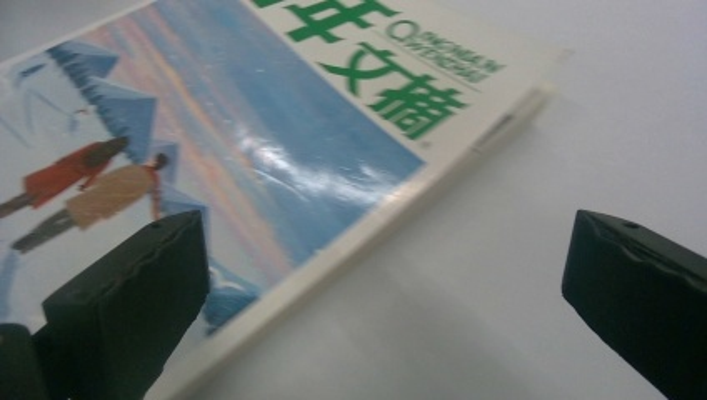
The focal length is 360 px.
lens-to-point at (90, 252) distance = 5in
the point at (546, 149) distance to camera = 7in
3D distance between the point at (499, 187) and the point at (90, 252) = 7in
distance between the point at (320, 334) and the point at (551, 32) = 8in
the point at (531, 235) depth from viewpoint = 6in
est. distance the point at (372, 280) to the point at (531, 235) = 3in
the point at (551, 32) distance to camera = 8in
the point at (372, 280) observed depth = 6in
